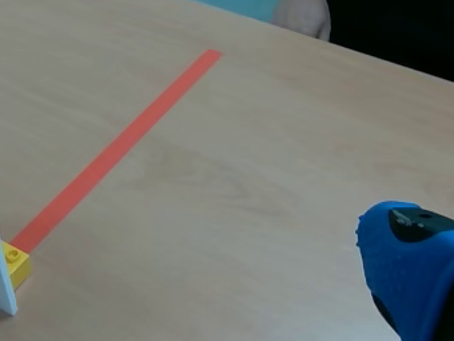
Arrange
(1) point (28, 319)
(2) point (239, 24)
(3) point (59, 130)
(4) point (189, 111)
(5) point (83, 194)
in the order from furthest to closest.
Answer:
(2) point (239, 24) > (4) point (189, 111) > (3) point (59, 130) > (5) point (83, 194) > (1) point (28, 319)

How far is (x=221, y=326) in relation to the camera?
0.359 meters

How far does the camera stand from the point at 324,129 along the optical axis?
530mm

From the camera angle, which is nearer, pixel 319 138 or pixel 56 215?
pixel 56 215

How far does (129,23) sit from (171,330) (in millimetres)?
415

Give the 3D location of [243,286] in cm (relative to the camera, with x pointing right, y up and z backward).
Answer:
(1.2, -8.6, -38.5)

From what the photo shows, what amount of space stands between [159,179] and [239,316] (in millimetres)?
147

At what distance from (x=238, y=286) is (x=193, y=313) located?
0.135ft

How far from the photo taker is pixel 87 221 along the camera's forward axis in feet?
1.360

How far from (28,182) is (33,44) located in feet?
0.726

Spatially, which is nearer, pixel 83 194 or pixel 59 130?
pixel 83 194

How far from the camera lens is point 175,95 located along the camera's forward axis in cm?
54.5

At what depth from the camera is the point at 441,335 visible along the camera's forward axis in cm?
9.6

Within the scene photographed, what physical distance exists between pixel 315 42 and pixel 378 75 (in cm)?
8.9

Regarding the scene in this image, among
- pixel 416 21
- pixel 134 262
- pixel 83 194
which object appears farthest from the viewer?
pixel 416 21

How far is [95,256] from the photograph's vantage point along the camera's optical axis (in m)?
0.391

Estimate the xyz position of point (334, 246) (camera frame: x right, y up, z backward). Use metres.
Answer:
(0.086, -0.062, -0.423)

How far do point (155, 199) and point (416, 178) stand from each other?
240 millimetres

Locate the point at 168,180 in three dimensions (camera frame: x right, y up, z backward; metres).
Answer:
(-0.051, -0.010, -0.456)

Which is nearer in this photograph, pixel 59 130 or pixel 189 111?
pixel 59 130

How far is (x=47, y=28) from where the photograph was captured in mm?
616

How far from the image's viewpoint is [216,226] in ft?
1.392

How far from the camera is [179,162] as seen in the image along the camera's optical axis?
475 millimetres
